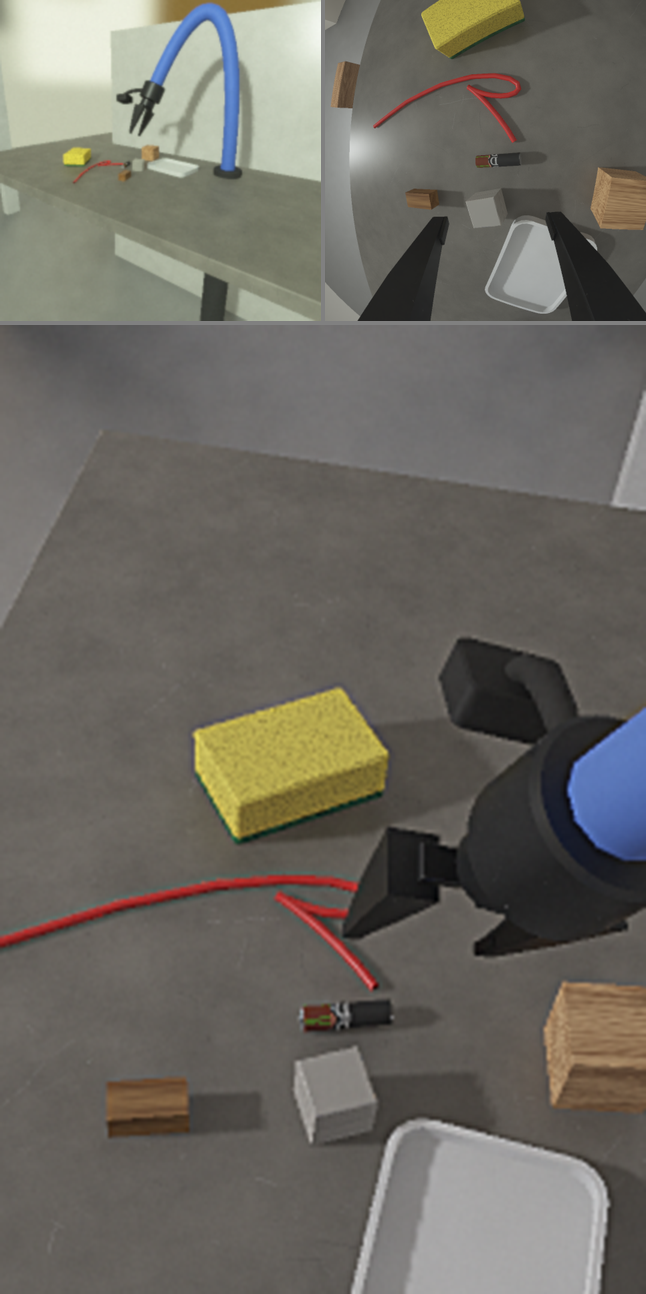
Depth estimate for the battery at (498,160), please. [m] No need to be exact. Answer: 0.21 metres.
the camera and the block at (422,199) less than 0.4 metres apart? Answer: Yes.
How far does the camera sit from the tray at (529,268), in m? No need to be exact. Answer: 0.23 metres.
